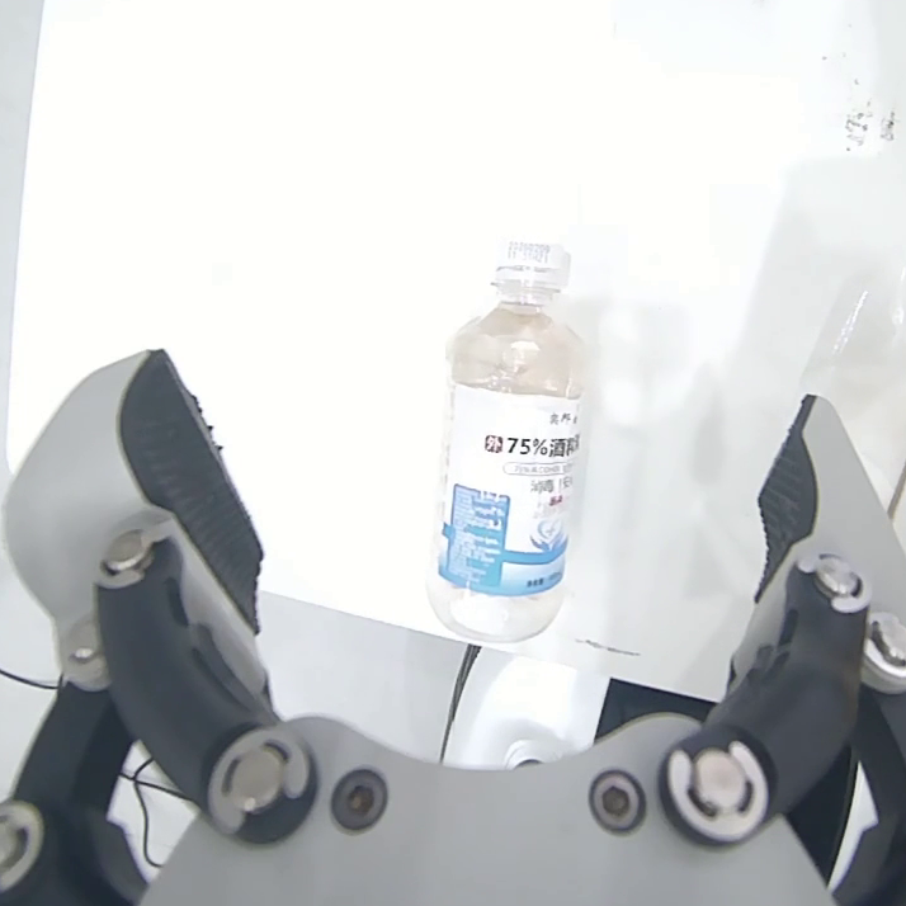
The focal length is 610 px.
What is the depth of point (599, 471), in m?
0.321
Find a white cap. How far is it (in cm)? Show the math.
Location: (524, 262)
Opposite edges: (499, 259), (568, 268)
Apparent size = sqrt((568 - 499)^2 + (268 - 259)^2) = 70 px
True size ≈ 3.0 cm
Distance = focal length * true size / apparent size = 610 * 3.0 / 70 = 26.1 cm
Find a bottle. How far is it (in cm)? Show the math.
Location: (513, 364)
Opposite edges: (494, 641), (526, 243)
Apparent size = sqrt((526 - 494)^2 + (641 - 243)^2) = 399 px
True size ≈ 17.9 cm
Distance = focal length * true size / apparent size = 610 * 17.9 / 399 = 27.4 cm
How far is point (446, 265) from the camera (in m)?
0.307
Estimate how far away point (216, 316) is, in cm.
32.1
